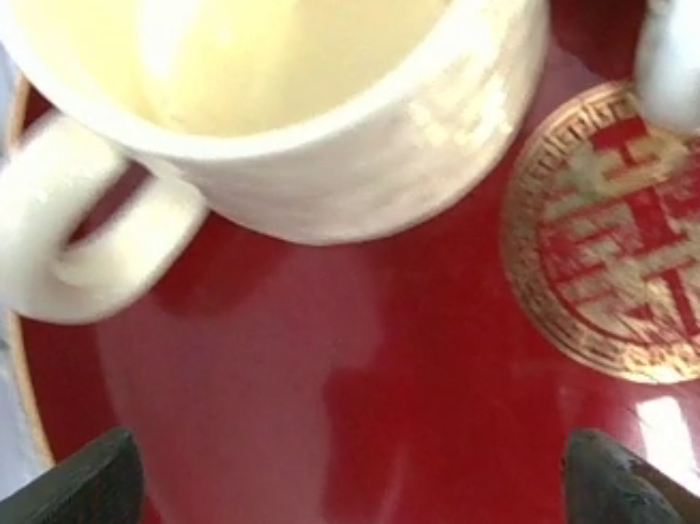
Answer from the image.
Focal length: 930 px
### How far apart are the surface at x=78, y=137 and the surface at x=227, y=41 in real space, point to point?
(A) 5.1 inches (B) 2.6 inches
(B)

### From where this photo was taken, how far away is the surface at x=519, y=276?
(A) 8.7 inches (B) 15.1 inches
(A)

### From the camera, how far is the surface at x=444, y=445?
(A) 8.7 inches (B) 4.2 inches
(A)

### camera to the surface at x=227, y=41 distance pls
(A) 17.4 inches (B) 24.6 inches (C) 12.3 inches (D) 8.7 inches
(D)

